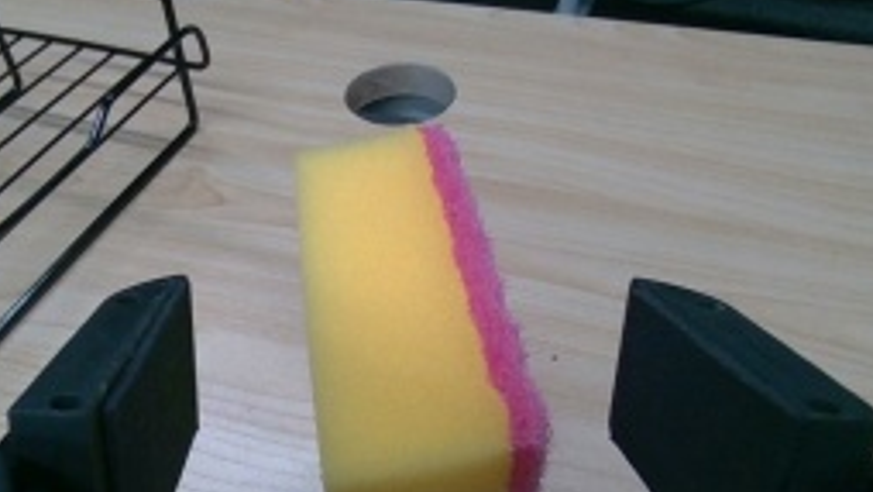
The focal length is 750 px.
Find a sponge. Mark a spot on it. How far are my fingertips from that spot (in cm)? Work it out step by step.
Where the fingertips would meet: at (404, 363), depth: about 11.2 cm
Sponge: at (424, 397), depth: about 9.9 cm
Forward = object depth - fingertip depth = 9.9 - 11.2 = -1.3 cm
Right of the fingertips: about 0.2 cm
Down from the fingertips: about 0.4 cm
Distance = sqrt(forward^2 + right^2 + down^2) = sqrt((-1.3)^2 + 0.2^2 + 0.4^2) = 1.4 cm
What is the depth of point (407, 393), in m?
0.100
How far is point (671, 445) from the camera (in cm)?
8.9
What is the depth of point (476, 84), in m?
0.339
